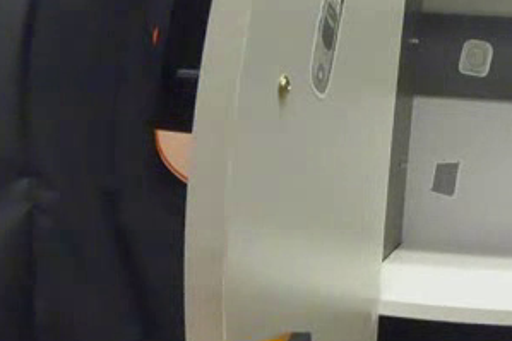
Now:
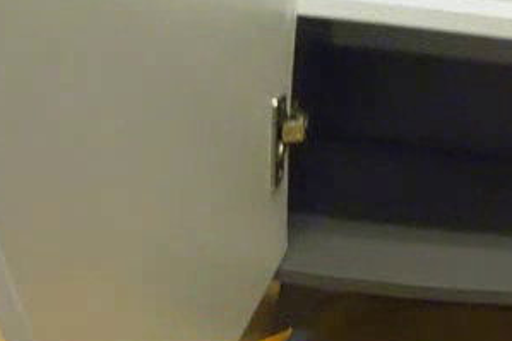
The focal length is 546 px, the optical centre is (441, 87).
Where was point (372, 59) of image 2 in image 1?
hidden
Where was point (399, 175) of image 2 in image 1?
out of view
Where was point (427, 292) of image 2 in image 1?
out of view
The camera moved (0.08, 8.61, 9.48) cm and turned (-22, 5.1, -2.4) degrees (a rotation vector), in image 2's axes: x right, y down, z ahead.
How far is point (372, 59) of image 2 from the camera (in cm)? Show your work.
In image 1: hidden, so can't triangulate
Estimated depth ≈ 61.6 cm
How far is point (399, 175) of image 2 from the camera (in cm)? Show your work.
In image 1: out of view, so can't triangulate
Estimated depth ≈ 53.2 cm
